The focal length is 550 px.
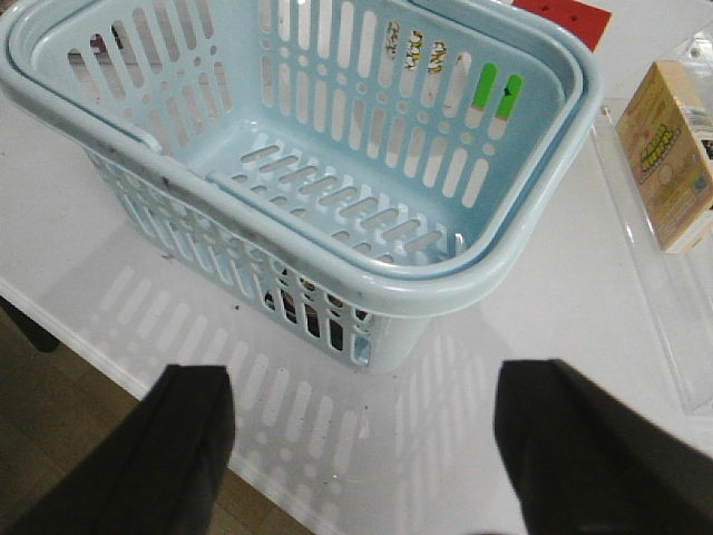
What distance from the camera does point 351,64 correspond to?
430 millimetres

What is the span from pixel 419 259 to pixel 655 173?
0.228m

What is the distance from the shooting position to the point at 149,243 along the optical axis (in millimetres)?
458

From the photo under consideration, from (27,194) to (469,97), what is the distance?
1.240 feet

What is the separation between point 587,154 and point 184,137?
1.273 feet

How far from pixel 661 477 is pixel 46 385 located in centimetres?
136.2

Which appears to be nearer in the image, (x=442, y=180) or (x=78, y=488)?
(x=78, y=488)

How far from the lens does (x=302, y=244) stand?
0.795ft

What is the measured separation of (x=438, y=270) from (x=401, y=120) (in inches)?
9.37

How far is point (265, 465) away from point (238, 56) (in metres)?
0.328

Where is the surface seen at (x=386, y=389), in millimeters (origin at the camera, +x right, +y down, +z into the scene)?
(24, 99, 403)

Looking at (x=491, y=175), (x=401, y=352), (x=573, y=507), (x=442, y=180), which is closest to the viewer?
(x=573, y=507)

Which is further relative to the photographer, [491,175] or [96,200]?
[96,200]

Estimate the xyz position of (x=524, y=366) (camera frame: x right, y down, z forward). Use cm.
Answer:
(3.3, 2.2, 10.7)

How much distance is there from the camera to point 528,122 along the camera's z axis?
0.368m

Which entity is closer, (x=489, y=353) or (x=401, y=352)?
(x=401, y=352)

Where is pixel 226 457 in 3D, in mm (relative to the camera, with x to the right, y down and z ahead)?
(-24, 39, 106)

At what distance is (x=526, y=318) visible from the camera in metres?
0.444

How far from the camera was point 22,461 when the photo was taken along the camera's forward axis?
1114mm

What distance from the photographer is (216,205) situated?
25.5 centimetres

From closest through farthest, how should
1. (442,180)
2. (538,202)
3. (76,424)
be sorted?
1. (538,202)
2. (442,180)
3. (76,424)

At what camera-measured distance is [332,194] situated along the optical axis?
0.492 metres

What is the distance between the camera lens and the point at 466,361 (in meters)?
0.419
